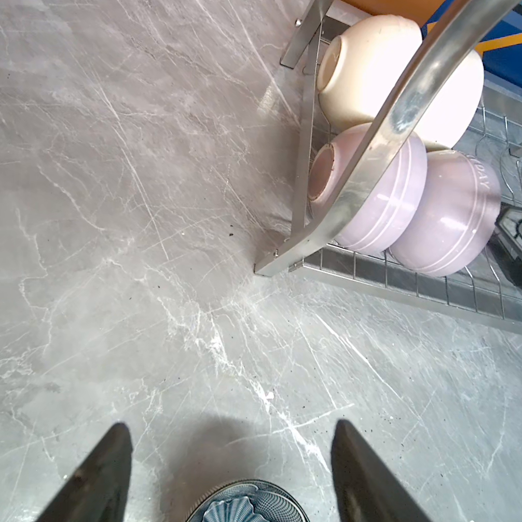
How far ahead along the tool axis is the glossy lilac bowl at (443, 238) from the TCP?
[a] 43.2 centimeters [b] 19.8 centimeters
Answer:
b
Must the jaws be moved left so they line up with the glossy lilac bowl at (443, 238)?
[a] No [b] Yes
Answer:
a
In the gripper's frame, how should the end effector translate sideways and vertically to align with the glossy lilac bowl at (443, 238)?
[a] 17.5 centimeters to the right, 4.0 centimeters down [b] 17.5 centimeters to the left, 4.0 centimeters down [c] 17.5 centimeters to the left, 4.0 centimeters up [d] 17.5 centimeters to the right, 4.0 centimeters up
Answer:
a
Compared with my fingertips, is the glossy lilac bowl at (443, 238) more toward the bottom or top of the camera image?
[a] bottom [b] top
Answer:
b
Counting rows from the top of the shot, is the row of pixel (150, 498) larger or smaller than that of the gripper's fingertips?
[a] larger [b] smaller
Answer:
a
